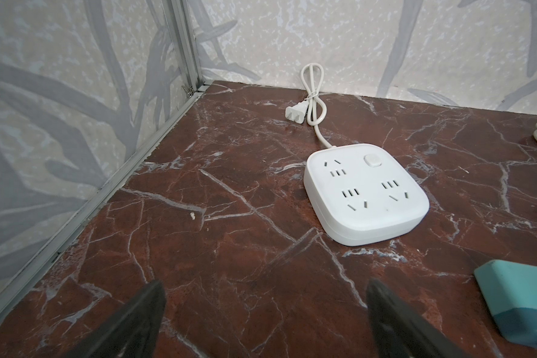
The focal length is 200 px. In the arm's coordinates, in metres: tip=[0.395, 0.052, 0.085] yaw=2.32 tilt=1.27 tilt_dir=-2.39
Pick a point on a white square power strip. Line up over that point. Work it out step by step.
White square power strip: at (368, 200)
Spot straight below the gripper: (265, 331)
Gap right in the image ≈ 0.095 m
Gap up in the image ≈ 0.084 m
Image right, in the arm's axes = (cos(yaw), sin(yaw)) = (cos(2.32), sin(2.32)) = (-0.681, 0.732)
Image up, in the arm's axes = (-sin(yaw), cos(yaw)) = (-0.732, -0.681)
Move = gap right × image right + gap up × image up = 0.095 × (-0.681, 0.732) + 0.084 × (-0.732, -0.681) = (-0.126, 0.012) m
Target = tip + move = (0.395, 0.052) + (-0.126, 0.012) = (0.269, 0.064) m
Distance to move = √((-0.126)² + 0.012²) = 0.127 m
Already lined up (within 0.02 m)? 0.127 ≥ 0.02, so no
